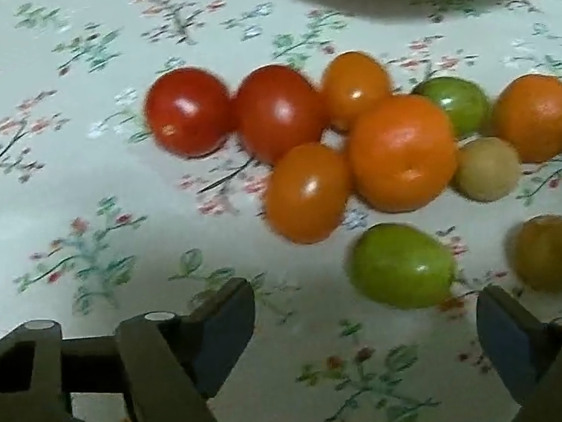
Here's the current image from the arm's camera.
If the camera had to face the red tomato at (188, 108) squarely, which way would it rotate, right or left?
left
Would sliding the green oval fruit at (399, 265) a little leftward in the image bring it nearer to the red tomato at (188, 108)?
yes
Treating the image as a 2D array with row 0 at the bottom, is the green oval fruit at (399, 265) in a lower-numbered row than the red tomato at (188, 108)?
yes
